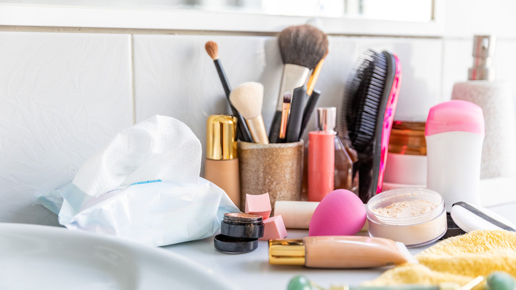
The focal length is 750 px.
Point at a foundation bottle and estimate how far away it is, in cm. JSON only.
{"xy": [337, 251], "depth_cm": 64.8}
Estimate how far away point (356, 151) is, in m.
0.90
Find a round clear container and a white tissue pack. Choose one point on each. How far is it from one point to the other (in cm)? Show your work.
Round clear container: at (410, 224), depth ≈ 71.0 cm
White tissue pack: at (144, 187), depth ≈ 72.5 cm
Offset across the image ≈ 25.6 cm
Depth offset = 72.5 - 71.0 = 1.5 cm
Straight-line distance = √(offset across the image² + depth offset²) = √(25.6² + 1.5²) = 25.6 cm
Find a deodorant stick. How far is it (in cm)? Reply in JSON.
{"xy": [455, 150], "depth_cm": 80.5}
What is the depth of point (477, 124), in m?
0.80
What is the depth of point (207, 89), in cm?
85.6
